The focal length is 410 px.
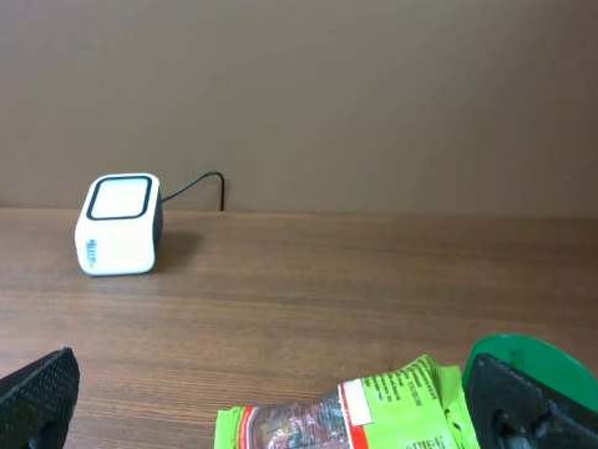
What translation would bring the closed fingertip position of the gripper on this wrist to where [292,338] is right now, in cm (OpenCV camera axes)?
(0.0, 7.1, 28.2)

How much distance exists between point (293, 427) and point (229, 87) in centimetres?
45.2

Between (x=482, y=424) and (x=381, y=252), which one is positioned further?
(x=381, y=252)

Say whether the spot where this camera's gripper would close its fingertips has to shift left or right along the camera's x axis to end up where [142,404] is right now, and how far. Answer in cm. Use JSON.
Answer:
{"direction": "left", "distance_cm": 11.5}

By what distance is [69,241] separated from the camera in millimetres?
540

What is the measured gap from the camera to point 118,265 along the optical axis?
18.12 inches

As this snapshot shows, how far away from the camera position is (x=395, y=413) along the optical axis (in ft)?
0.76

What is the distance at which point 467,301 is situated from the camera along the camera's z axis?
434 mm

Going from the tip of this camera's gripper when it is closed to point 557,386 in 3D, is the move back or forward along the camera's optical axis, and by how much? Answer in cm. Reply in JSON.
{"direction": "forward", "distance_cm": 13.4}

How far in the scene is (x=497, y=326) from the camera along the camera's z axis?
39.8 centimetres

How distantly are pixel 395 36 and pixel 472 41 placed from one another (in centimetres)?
9.8

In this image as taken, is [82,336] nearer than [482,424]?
No

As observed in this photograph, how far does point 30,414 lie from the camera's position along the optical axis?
0.07 metres

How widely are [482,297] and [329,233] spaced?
20.9 cm

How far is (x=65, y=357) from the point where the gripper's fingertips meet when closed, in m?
0.05

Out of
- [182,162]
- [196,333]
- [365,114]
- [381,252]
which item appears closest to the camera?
[196,333]

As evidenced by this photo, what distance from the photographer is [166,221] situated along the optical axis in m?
0.60

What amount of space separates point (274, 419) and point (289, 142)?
0.41m

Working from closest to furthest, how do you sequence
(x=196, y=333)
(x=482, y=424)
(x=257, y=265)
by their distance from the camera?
1. (x=482, y=424)
2. (x=196, y=333)
3. (x=257, y=265)

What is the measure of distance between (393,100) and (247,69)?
0.20 metres

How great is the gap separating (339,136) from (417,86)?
12.2 centimetres

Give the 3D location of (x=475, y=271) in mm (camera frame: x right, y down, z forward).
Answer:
(205, 55, 485)

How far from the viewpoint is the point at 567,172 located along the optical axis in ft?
1.97

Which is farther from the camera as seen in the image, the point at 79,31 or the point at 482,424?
the point at 79,31

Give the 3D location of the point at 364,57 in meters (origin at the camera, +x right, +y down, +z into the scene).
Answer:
(0.085, -0.219, 0.537)

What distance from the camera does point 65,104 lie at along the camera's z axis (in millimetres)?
574

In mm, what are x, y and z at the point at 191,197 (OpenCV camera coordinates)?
(-173, -43, 637)
